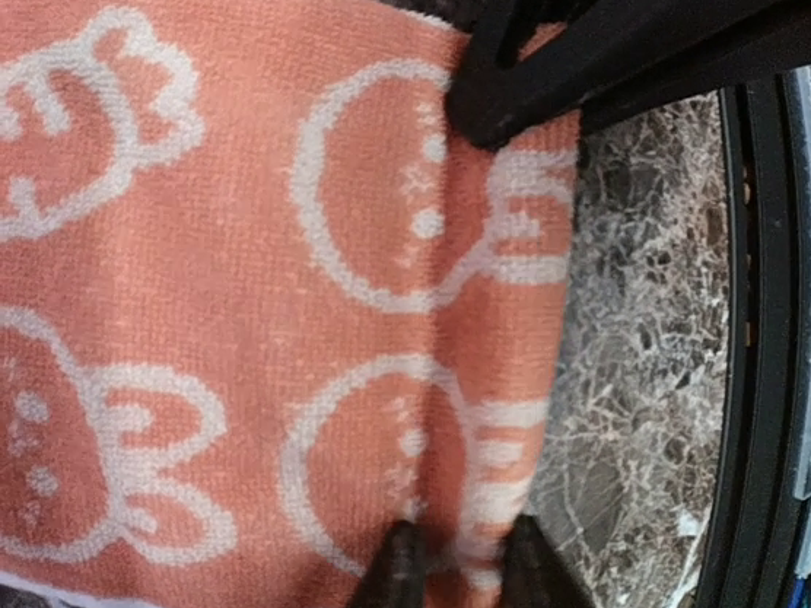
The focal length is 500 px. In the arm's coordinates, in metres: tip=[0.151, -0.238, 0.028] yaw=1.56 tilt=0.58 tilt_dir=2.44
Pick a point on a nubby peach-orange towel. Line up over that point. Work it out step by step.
Nubby peach-orange towel: at (283, 299)
Going straight down, the gripper lands at: (466, 538)
Gap right in the picture ≈ -0.033 m
Gap up in the picture ≈ 0.050 m
Picture right, in the arm's axes = (cos(yaw), sin(yaw)) = (cos(1.56), sin(1.56)) = (0.011, 1.000)
Picture up, in the arm's axes = (-sin(yaw), cos(yaw)) = (-1.000, 0.011)
Move = gap right * picture right + gap up * picture up = -0.033 * (0.011, 1.000) + 0.050 * (-1.000, 0.011) = (-0.050, -0.032) m
Target = tip + move = (0.151, -0.238) + (-0.050, -0.032) = (0.101, -0.270) m
Length of the move = sqrt((-0.050)^2 + (-0.032)^2) = 0.059 m
Lined up before moving (within 0.02 m)? 0.059 >= 0.02, so no
